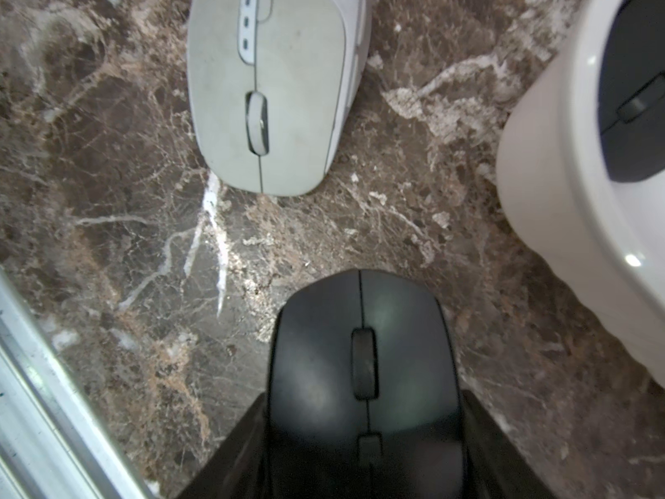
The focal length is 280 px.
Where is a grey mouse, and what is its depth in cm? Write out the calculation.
Pixel: (273, 95)
Edge pixels: (188, 98), (354, 98)
Span in pixels = 354 - 188 = 166 px
Actual span ≈ 6.2 cm
Distance = focal length · actual span / span in pixels = 280 · 6.2 / 166 = 10.5 cm
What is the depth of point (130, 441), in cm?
13.3
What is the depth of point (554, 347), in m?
0.130
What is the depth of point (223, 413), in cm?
13.2
